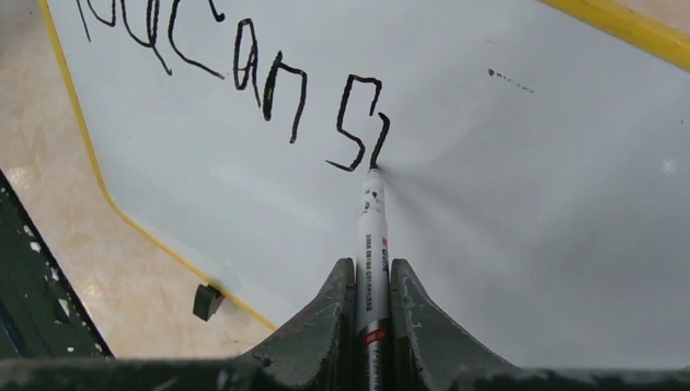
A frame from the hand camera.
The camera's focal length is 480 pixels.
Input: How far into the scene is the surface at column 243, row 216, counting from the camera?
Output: About 273 mm.
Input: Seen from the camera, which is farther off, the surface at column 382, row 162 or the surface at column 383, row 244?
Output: The surface at column 382, row 162 is further away.
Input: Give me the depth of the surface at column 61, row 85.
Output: That's 450 mm.
